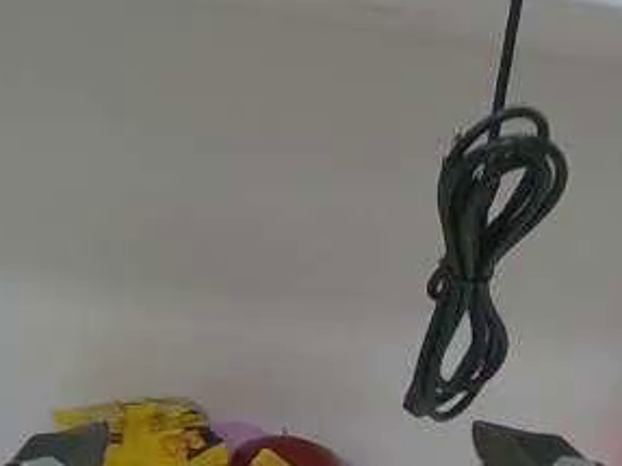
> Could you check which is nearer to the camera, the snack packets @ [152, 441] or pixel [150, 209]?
The snack packets @ [152, 441].
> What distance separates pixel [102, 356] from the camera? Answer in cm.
54.9 cm.
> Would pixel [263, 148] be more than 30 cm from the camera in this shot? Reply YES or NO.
YES.
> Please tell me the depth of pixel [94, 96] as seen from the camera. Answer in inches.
20.4 in.
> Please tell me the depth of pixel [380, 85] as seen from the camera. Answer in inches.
21.5 in.
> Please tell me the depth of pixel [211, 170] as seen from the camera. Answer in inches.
21.2 in.
